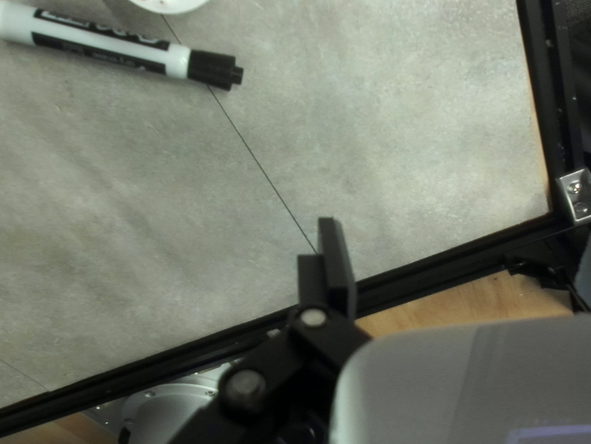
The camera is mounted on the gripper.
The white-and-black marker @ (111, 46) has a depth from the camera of 21.0 centimetres.
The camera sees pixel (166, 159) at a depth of 26.3 centimetres.
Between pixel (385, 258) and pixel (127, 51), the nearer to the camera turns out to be pixel (127, 51).
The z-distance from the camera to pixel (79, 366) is 37.7 centimetres.
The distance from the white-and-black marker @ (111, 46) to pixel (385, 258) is 21.3 centimetres.
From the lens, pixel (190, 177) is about 27.1 centimetres away.
